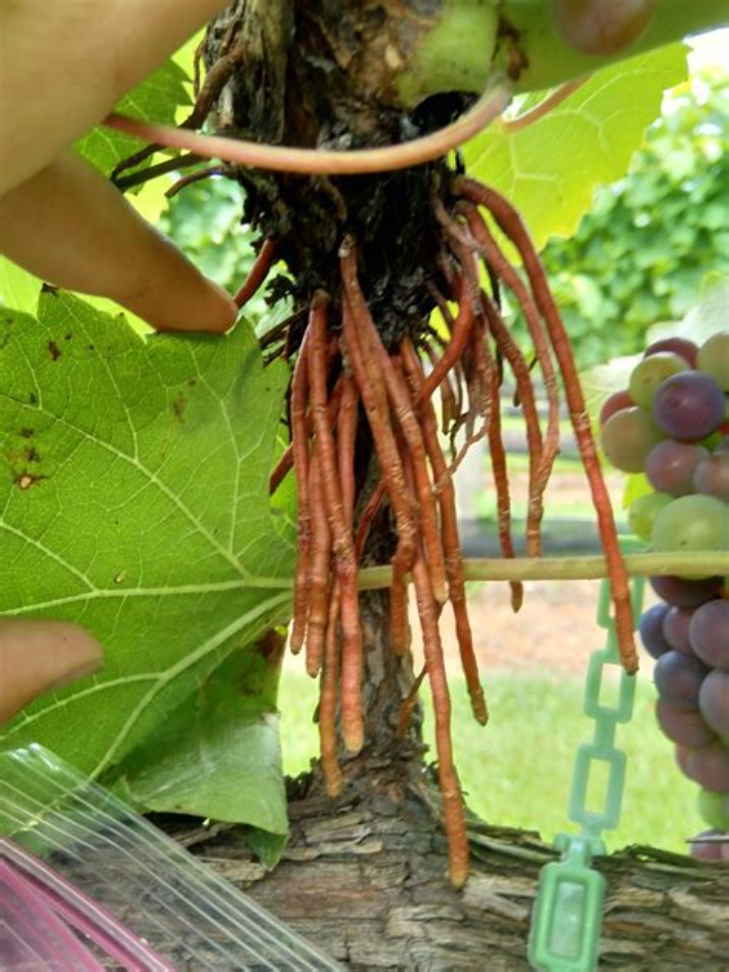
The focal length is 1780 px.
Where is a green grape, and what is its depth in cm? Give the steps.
Position in the image: (629, 439)
Edges: (619, 468), (640, 408)
Size in pixels = √((640 - 619)² + (468 - 408)²) = 64 px
Actual size ≈ 1.3 cm
Depth = focal length × actual size / size in pixels = 1780 × 1.3 / 64 = 36.2 cm
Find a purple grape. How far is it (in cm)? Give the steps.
Position in the image: (686, 589)
Edges: (651, 586), (719, 589)
Size in pixels = √((719 - 651)² + (589 - 586)²) = 68 px
Actual size ≈ 1.4 cm
Depth = focal length × actual size / size in pixels = 1780 × 1.4 / 68 = 36.6 cm
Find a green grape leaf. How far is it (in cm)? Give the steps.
Position in the image: (575, 142)
Edges: (508, 197), (685, 54)
Size in pixels = √((685 - 508)² + (197 - 54)²) = 228 px
Actual size ≈ 5.3 cm
Depth = focal length × actual size / size in pixels = 1780 × 5.3 / 228 = 41.4 cm
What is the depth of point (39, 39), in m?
0.248
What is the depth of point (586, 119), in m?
0.411
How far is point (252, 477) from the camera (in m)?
0.333
